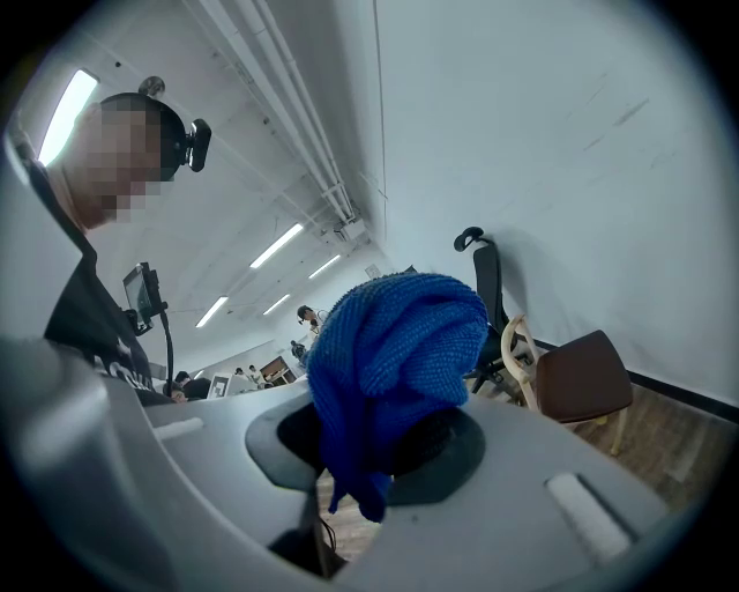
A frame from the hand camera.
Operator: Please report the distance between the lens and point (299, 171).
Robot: Its depth is about 2.67 m.
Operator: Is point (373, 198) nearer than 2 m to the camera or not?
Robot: nope
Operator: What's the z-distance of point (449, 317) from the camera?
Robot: I'd say 0.07 m.
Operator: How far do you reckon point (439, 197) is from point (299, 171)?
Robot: Straight line: 2.74 m.
